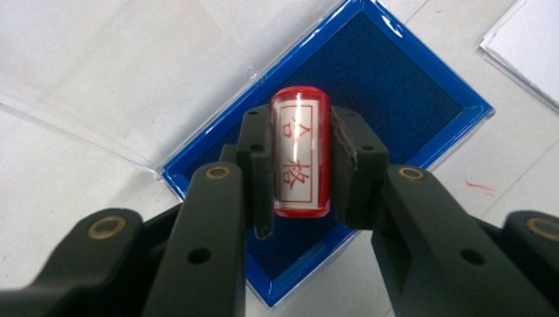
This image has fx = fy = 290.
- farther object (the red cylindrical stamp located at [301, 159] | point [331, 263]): Point [331, 263]
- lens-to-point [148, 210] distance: 0.154 meters
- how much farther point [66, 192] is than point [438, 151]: 0.034 meters
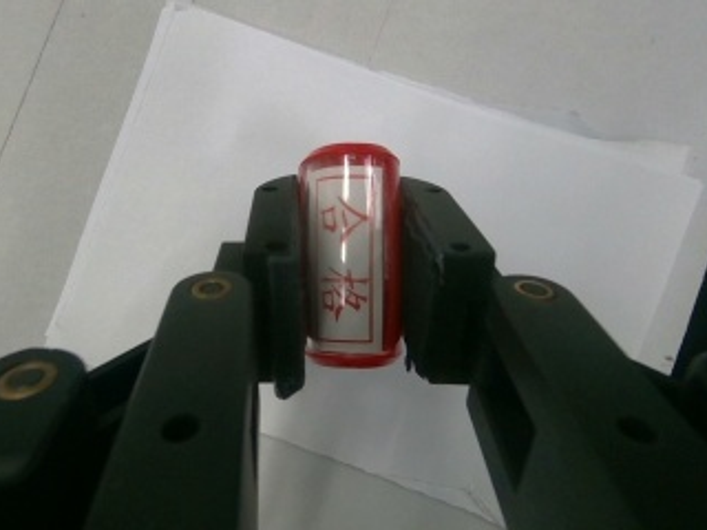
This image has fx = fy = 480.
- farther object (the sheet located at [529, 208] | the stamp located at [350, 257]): The sheet
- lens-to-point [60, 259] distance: 0.130 meters
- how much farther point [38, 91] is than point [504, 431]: 0.053 meters
